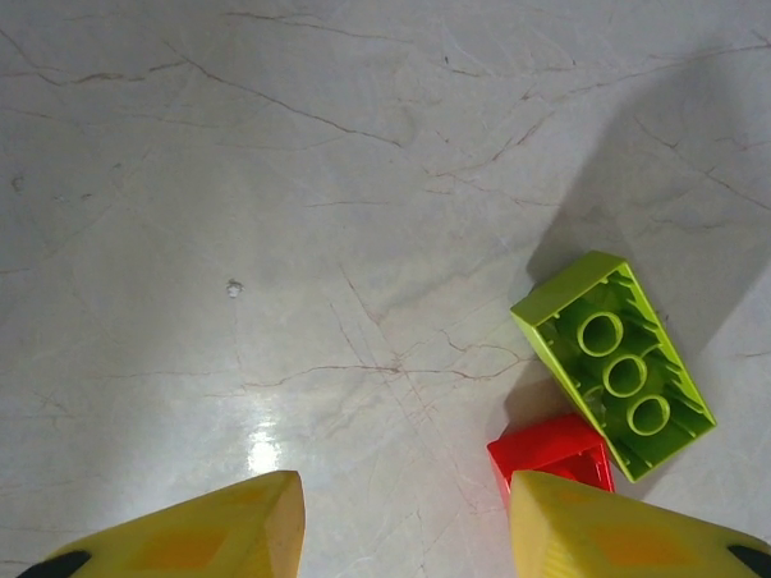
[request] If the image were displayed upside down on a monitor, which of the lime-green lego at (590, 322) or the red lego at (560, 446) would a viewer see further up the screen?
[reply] the red lego
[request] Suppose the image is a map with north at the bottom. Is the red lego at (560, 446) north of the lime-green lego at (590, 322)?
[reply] yes
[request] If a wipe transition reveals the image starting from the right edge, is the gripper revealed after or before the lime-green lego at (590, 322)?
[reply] after
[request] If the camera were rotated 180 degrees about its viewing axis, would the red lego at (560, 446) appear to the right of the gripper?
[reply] no
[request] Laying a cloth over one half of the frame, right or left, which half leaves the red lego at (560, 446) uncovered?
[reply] left
